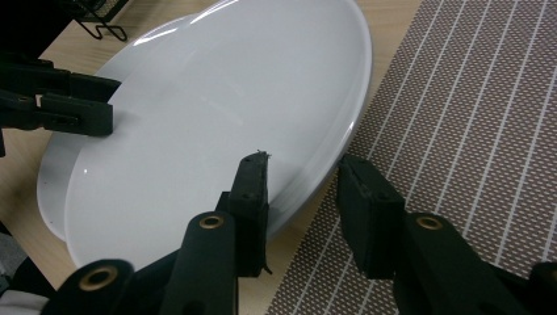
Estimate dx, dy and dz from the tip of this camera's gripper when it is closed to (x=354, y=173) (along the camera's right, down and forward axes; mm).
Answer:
(14, -1, -26)

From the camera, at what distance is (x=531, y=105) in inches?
5.22

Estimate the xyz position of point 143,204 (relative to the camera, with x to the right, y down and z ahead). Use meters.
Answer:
(-0.078, 0.027, 0.165)

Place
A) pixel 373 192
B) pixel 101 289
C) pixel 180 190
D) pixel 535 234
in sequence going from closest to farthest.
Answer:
pixel 101 289 < pixel 373 192 < pixel 535 234 < pixel 180 190

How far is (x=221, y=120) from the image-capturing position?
0.179m

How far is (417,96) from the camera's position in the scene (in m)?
0.158

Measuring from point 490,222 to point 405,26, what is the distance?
0.425 ft

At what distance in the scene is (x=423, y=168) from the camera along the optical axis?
138 millimetres

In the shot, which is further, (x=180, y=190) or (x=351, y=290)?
(x=180, y=190)

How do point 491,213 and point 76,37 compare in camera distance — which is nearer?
point 491,213

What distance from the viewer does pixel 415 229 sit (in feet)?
0.218

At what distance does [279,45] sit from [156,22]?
22.3 centimetres

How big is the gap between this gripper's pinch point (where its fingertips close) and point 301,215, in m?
0.046

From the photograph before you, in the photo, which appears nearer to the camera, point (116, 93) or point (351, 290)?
point (351, 290)

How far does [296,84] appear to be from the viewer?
0.155m

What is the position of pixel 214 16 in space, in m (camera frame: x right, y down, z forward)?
(-0.045, -0.100, 0.202)

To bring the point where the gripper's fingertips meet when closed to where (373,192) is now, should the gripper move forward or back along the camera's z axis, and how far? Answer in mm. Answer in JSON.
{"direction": "back", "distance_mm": 38}

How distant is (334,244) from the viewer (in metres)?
0.138

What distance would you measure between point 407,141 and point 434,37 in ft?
0.240

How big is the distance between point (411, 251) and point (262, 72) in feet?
0.451

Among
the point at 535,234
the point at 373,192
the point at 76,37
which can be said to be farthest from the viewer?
the point at 76,37

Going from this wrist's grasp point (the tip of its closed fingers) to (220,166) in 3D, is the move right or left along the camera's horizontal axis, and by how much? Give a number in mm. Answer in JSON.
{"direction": "left", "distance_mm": 42}

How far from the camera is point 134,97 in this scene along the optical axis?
0.692 ft

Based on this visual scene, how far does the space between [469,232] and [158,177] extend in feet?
0.540

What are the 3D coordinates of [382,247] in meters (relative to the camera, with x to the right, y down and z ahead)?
(0.027, 0.023, 0.074)

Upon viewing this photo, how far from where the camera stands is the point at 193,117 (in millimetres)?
189

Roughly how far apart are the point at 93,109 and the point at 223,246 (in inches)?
6.98
